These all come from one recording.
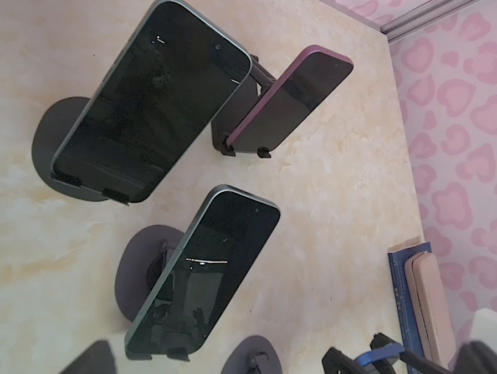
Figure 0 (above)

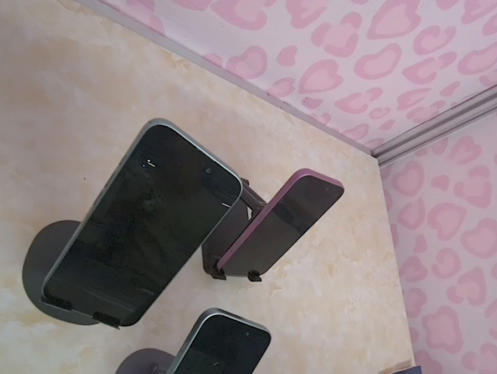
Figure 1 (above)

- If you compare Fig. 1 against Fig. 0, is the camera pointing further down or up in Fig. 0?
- Down
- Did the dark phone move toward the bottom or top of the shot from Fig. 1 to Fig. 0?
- Top
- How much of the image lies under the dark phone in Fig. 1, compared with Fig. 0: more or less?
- Less
